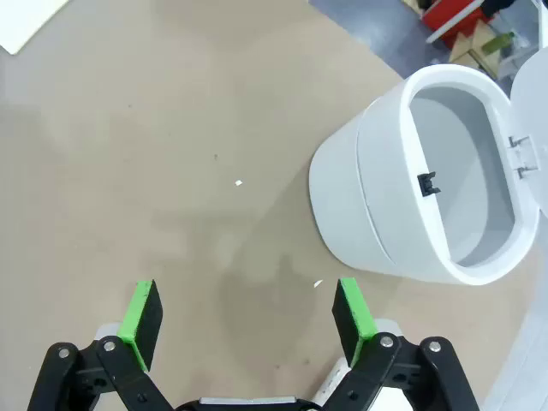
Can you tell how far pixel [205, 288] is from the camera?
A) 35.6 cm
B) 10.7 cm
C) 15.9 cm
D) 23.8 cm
D
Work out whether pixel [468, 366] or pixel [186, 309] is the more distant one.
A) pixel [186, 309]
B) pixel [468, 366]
B
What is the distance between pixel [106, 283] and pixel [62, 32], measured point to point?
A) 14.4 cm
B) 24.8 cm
B
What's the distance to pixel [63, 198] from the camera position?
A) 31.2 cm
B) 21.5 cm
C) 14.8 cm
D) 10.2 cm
B
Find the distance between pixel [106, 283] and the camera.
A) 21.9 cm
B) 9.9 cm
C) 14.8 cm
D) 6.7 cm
A
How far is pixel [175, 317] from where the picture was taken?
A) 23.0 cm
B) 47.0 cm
A
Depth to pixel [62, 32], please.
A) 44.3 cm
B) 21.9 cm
B
